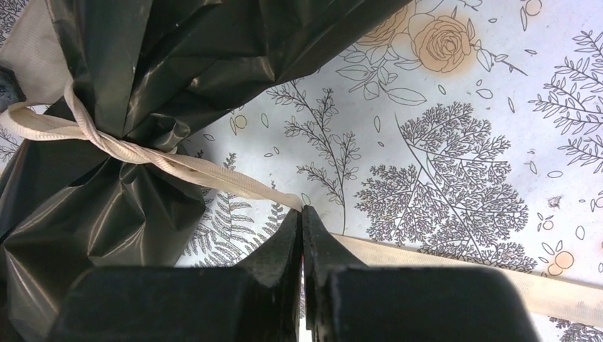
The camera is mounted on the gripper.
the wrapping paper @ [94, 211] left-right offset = left: 3.5 inches
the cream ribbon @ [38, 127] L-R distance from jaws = left: 3.6 inches
